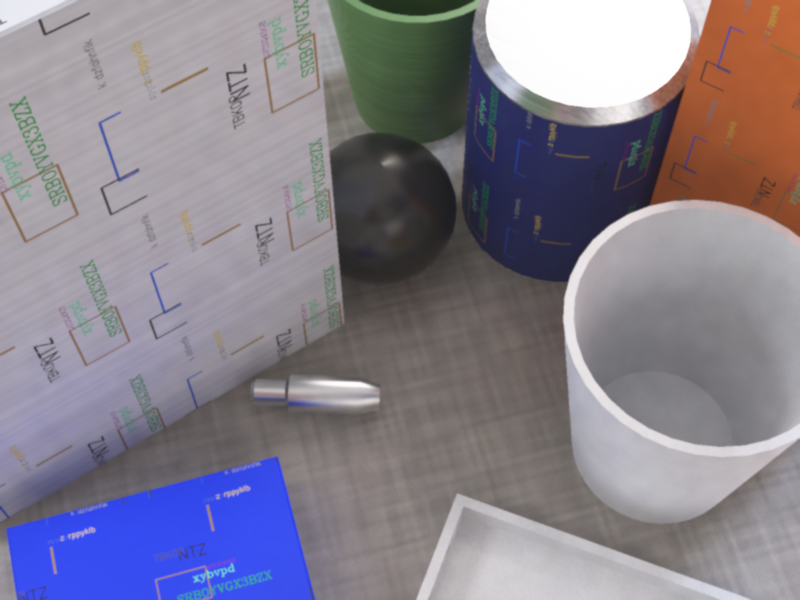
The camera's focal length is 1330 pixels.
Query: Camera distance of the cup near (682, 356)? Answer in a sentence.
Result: It's about 479 millimetres away.
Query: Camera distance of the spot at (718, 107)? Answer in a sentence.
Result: It's about 414 millimetres away.
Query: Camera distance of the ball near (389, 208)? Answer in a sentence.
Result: It's about 467 millimetres away.
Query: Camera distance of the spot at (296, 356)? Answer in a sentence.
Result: It's about 498 millimetres away.
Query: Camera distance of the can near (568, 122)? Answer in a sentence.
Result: It's about 418 millimetres away.
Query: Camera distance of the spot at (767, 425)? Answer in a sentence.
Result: It's about 443 millimetres away.
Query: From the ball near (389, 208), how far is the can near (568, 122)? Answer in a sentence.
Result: My estimate is 78 millimetres.
